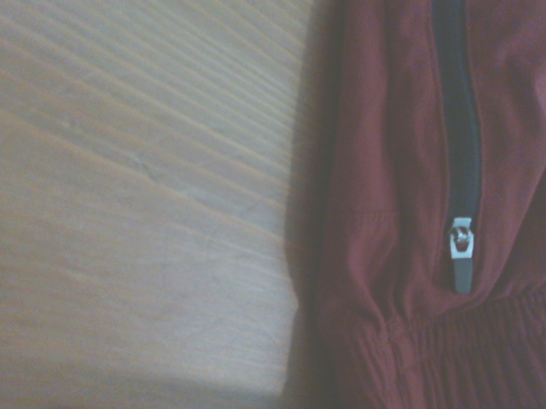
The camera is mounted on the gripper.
Question: please estimate depth for the surface at <18, 175>
Reply in plain English.
Answer: Maybe 93 mm.

Question: Is the surface at <360, 118> farther from the camera than the surface at <135, 46>, or is it the other way around? Reply in plain English.
Answer: I think the surface at <360, 118>.

Question: closer one? the surface at <105, 383> / the surface at <287, 143>
Reply in plain English.
Answer: I'd say the surface at <105, 383>.

